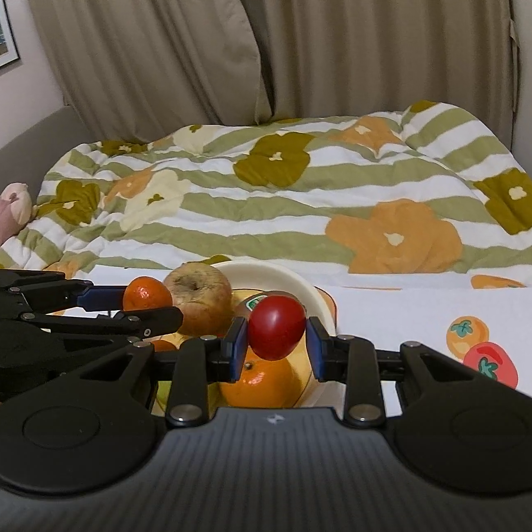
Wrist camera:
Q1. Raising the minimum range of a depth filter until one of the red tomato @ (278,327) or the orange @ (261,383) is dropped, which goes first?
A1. The red tomato.

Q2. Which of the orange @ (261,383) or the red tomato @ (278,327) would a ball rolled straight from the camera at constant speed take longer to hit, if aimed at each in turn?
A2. The orange.

